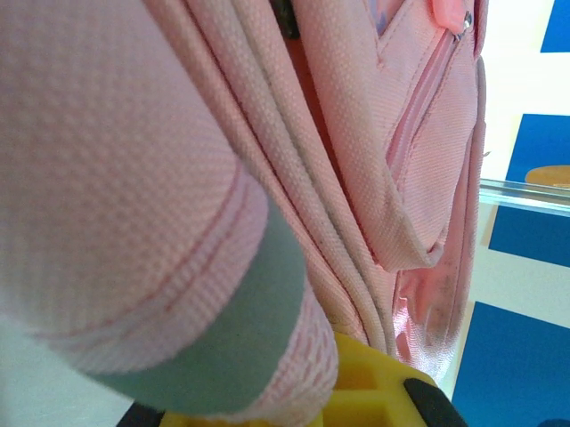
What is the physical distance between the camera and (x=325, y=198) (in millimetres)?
89

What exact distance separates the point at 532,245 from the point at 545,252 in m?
0.024

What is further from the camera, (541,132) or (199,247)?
(541,132)

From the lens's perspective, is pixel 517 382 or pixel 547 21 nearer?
pixel 547 21

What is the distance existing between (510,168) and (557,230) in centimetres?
16.0

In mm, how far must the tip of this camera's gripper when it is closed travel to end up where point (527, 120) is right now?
568

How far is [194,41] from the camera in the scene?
6.4cm

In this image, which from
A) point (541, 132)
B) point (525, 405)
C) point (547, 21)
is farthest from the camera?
point (525, 405)

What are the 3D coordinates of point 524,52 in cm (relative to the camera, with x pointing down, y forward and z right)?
(-18.0, 39.1, 26.9)

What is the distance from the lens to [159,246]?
44 mm

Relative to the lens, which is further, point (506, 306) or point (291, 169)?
point (506, 306)

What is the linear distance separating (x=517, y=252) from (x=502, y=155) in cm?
21.3

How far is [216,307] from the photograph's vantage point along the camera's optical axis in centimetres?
4.7

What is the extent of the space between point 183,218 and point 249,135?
0.033m

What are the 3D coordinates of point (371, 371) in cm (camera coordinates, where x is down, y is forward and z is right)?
(3.1, 6.8, 1.7)

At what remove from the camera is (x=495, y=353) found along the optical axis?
664 millimetres

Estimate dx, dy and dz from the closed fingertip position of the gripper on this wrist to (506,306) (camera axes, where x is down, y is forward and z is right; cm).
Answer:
(15.1, 58.5, 43.0)

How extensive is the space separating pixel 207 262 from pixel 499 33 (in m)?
0.456

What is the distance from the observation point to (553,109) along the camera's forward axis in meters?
0.469

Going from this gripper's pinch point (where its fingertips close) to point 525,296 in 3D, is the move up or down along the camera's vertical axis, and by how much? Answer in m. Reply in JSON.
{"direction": "down", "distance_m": 0.131}

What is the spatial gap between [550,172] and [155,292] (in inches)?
30.15

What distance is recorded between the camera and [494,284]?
69.7cm

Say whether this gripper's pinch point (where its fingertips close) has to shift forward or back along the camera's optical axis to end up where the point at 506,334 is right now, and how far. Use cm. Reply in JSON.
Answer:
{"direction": "forward", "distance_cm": 57.2}

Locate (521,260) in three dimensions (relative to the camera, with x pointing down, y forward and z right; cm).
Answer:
(9.8, 69.2, 47.0)

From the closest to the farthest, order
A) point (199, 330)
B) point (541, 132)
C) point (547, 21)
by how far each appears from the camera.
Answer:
point (199, 330) → point (547, 21) → point (541, 132)

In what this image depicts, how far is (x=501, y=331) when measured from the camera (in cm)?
67.0

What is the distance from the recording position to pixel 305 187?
0.084 meters
